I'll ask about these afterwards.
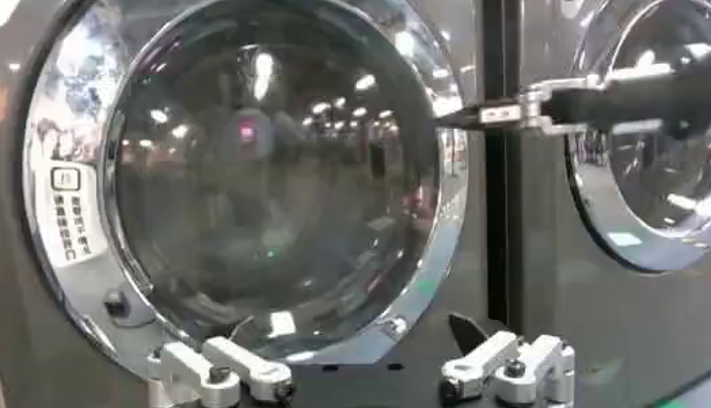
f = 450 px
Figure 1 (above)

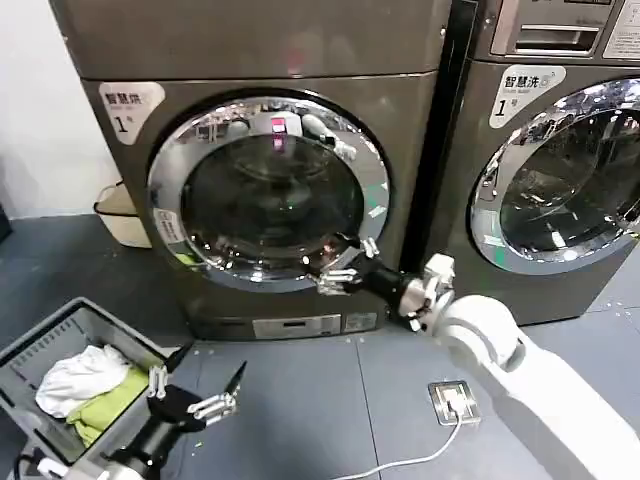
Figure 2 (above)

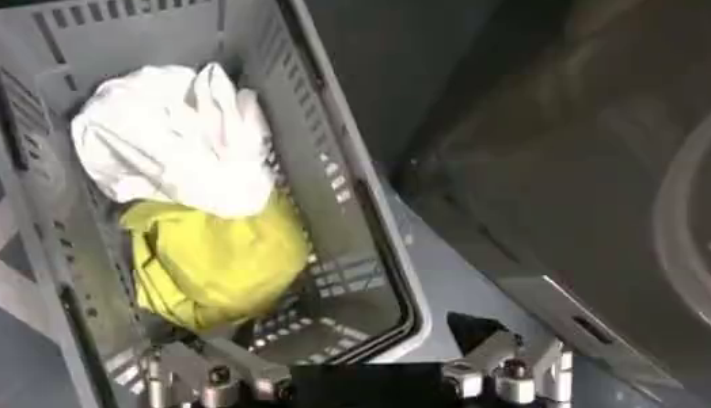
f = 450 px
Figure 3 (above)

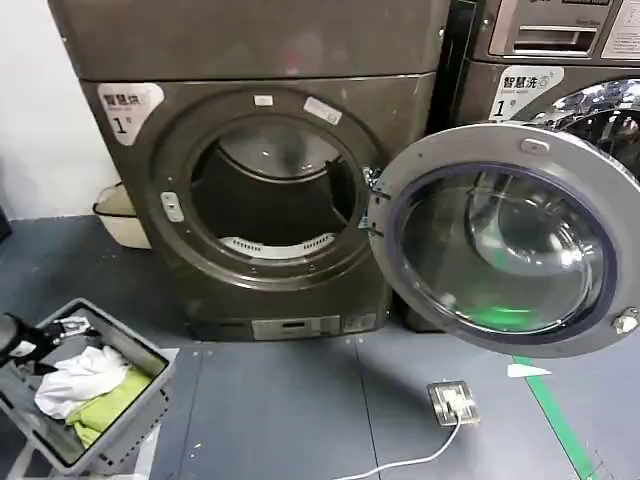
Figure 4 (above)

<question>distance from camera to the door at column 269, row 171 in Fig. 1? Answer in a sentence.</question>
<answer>I'd say 574 mm.</answer>
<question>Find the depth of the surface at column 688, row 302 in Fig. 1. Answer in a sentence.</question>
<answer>I'd estimate 935 mm.</answer>
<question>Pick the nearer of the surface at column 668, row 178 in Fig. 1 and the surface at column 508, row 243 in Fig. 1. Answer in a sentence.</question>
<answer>The surface at column 508, row 243 in Fig. 1 is closest.</answer>
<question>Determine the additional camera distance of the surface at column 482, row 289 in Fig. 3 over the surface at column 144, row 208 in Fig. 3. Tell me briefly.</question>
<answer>About 200 mm further away.</answer>
